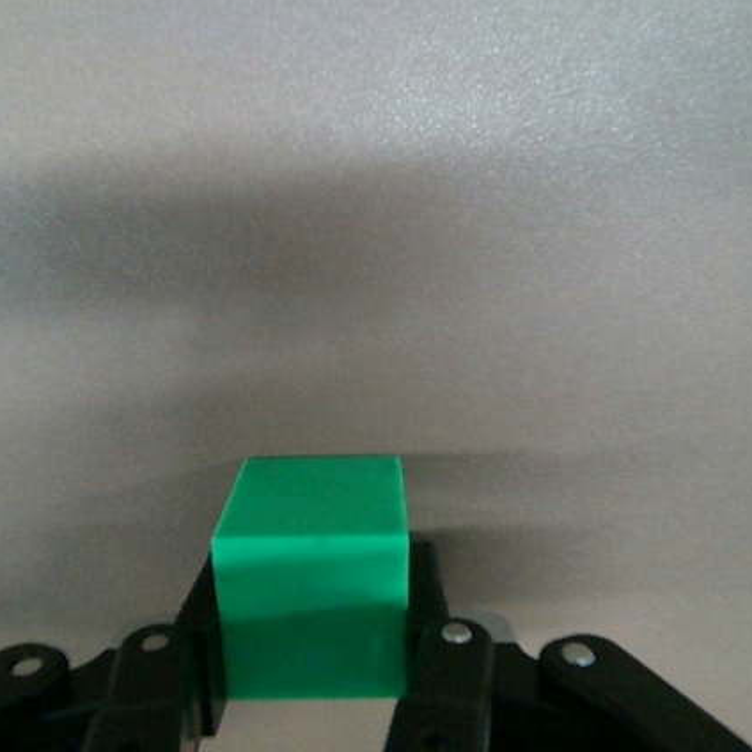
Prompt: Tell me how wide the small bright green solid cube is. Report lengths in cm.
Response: 3.5 centimeters

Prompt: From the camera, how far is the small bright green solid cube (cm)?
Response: 12.2 centimeters

